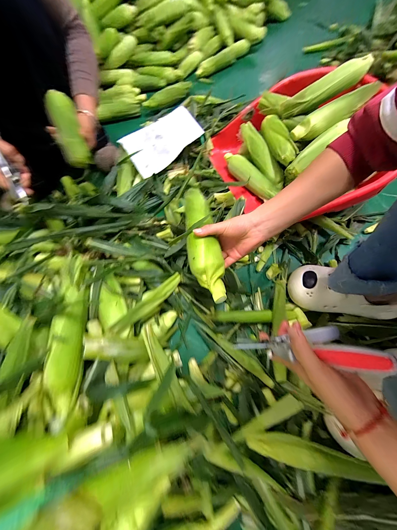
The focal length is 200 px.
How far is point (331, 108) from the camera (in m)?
0.474
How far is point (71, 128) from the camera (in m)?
0.461
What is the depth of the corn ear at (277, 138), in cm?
54.9
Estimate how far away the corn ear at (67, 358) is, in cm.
35.2
